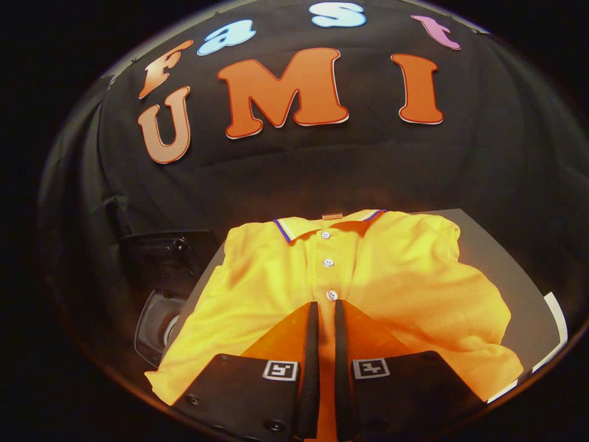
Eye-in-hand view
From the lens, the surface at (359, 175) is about 58.6 cm away.
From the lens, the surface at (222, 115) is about 53.2 cm away.
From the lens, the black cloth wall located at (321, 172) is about 60.2 cm away.
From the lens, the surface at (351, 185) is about 60.9 cm away.
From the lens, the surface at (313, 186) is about 63.1 cm away.
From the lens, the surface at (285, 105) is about 49.5 cm away.
